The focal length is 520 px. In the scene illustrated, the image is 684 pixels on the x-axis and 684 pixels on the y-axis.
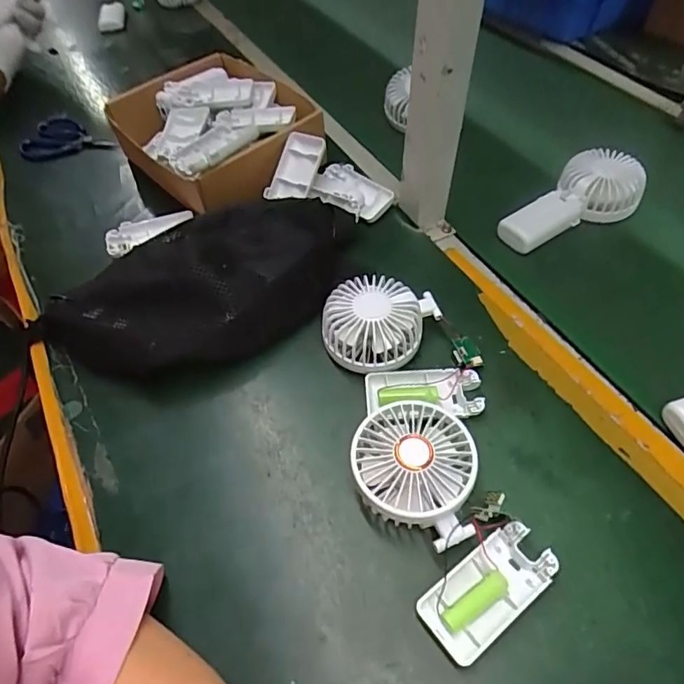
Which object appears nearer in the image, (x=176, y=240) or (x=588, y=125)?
(x=176, y=240)

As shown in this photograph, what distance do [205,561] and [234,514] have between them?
3.7cm

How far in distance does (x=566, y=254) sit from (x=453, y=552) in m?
0.411

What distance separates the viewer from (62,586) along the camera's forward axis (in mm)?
293

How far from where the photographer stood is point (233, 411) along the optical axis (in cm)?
43.8

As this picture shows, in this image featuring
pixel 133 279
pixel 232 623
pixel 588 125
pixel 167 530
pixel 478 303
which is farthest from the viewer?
pixel 588 125

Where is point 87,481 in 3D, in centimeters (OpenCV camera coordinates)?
(-20.2, 11.1, 41.3)

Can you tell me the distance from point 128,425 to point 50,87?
0.662m

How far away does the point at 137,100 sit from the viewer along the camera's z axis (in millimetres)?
632

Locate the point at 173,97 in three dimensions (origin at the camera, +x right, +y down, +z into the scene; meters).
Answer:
(-0.211, -0.306, 0.650)

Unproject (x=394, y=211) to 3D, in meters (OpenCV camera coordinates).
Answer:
(0.058, -0.143, 0.574)

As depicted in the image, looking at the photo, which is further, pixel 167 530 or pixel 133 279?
pixel 133 279

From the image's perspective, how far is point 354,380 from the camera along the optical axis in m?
0.460

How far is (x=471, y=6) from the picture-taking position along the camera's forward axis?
15.11 inches

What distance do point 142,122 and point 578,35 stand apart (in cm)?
71.0

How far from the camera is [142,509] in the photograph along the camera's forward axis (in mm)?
398

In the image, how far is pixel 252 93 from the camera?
627mm

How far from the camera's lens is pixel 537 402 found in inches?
17.09

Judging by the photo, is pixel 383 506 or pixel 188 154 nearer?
pixel 383 506

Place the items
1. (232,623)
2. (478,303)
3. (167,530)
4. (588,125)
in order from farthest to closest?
(588,125) > (478,303) > (167,530) > (232,623)

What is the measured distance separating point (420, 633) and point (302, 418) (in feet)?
0.595

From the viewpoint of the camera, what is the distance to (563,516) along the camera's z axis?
0.381 m

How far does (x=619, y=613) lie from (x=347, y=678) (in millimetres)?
183
